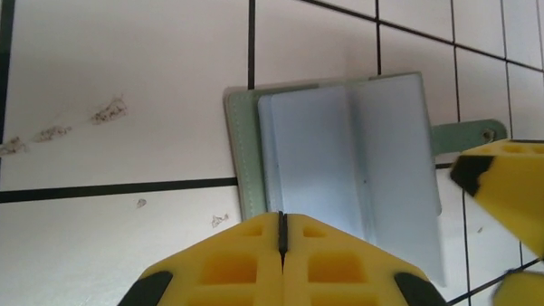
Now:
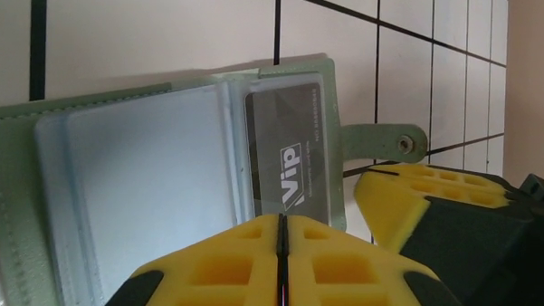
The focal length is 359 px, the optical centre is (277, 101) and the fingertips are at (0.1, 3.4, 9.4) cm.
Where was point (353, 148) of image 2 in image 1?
[442, 144]
